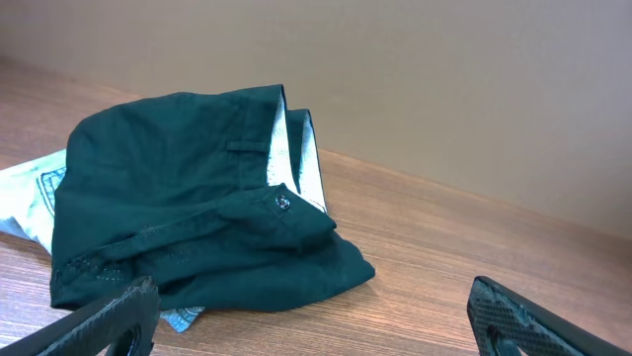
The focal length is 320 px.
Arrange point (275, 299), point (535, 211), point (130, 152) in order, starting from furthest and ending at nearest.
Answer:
point (535, 211) → point (130, 152) → point (275, 299)

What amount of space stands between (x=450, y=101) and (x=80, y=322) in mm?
606

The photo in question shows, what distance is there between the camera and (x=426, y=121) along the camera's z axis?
59.0 centimetres

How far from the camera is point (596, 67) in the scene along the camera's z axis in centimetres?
53.3

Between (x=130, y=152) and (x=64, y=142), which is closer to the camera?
(x=130, y=152)

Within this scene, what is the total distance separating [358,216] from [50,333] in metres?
0.42

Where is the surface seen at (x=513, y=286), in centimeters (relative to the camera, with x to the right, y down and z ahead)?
(27.0, 14.7, 43.6)

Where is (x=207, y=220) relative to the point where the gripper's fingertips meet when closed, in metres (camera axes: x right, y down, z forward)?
(-0.082, -0.002, 0.149)

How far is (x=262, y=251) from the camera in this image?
268 millimetres

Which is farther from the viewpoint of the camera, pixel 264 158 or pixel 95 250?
pixel 264 158

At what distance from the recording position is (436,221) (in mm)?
524

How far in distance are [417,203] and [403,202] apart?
30 millimetres

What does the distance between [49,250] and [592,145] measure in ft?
2.70

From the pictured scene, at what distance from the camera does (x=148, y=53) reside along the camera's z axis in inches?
21.43

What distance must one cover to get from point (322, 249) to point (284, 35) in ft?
1.22

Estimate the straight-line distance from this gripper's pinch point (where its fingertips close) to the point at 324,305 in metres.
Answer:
0.23

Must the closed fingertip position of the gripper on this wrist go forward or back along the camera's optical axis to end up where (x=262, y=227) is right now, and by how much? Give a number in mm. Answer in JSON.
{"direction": "forward", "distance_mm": 172}

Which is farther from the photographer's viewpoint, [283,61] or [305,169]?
[283,61]

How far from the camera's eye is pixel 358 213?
1.549ft

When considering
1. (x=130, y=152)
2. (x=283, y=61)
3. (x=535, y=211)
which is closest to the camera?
(x=130, y=152)

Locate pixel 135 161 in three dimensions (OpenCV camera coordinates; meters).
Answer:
(-0.170, -0.016, 0.300)

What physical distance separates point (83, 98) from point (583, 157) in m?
0.90

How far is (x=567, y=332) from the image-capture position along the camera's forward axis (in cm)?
6.2

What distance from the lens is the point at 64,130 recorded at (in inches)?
16.72

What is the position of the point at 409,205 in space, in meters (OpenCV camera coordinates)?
(0.155, 0.044, 0.537)

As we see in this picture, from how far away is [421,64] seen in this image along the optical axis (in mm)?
541

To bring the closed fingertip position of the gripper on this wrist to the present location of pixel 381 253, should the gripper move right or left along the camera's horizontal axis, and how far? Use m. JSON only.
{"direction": "right", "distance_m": 0.083}
